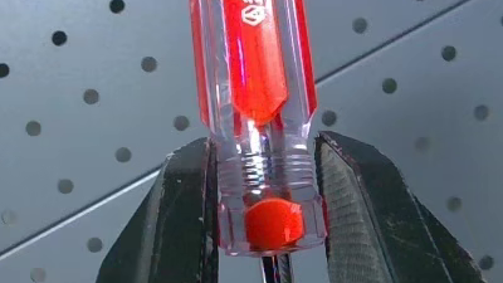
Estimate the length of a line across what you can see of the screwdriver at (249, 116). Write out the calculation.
Actual span ≈ 2.3 cm
Endpoints: (205, 122), (313, 108)
Span in pixels = √((313 - 205)² + (122 - 108)²) = 109 px
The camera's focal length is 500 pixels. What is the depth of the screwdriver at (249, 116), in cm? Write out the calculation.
Depth = focal length × actual span / span in pixels = 500 × 2.3 / 109 = 10.6 cm
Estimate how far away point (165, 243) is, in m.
0.068
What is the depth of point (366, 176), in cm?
8.0
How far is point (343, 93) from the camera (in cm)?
21.2
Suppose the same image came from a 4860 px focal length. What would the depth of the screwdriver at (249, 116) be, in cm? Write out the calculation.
Depth = focal length × actual span / span in pixels = 4860 × 2.3 / 109 = 102.6 cm
